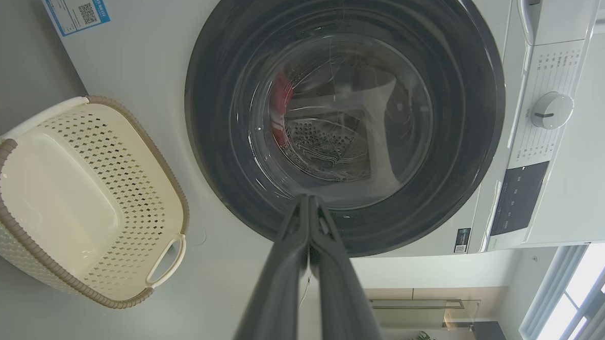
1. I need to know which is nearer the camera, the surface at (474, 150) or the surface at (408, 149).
The surface at (474, 150)
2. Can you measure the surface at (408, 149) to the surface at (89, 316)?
57.3 cm
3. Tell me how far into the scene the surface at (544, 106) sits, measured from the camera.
30.0 cm
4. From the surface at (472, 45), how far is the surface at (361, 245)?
32.7 cm
